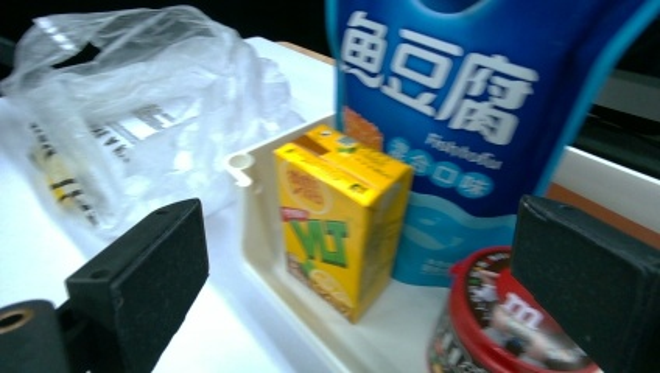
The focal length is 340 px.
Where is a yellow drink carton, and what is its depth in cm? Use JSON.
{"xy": [343, 182], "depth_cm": 16.4}
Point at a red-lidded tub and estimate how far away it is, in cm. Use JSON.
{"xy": [498, 336], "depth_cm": 14.1}
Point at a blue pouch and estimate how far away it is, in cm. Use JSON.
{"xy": [470, 75], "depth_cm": 15.9}
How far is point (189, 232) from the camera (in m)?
0.080
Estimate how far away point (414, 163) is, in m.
0.189
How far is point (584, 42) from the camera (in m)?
0.128
